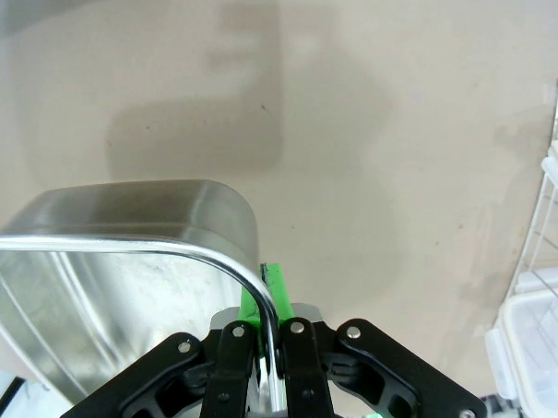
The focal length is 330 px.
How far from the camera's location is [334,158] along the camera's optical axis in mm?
249

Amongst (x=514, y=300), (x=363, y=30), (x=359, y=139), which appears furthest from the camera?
(x=514, y=300)

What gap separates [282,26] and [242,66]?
0.04 m

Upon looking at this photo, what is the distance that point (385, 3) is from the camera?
0.20 meters

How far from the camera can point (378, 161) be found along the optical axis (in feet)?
0.82

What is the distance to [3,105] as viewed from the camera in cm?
22.7

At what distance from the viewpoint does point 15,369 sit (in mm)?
393

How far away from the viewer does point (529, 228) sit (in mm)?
270

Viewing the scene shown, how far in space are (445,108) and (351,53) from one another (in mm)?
84

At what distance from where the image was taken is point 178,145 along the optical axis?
0.25 meters

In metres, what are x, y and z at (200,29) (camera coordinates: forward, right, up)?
(0.211, -0.055, 0.128)

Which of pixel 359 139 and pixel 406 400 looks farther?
pixel 359 139

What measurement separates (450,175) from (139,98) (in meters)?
0.25

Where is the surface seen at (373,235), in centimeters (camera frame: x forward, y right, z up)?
(27.4, 7.9, -2.2)

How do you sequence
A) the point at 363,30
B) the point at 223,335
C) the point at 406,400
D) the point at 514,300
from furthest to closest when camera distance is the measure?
the point at 514,300
the point at 363,30
the point at 223,335
the point at 406,400

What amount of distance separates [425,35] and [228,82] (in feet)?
0.49

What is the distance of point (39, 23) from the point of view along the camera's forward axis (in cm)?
19.9

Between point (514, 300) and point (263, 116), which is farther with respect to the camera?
point (514, 300)

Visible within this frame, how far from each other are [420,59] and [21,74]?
1.087 feet

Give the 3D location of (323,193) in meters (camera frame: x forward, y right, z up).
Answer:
(0.260, 0.035, 0.012)

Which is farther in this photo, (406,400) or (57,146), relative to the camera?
(57,146)

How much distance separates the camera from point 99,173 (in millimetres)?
255

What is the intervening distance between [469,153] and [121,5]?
0.30 metres
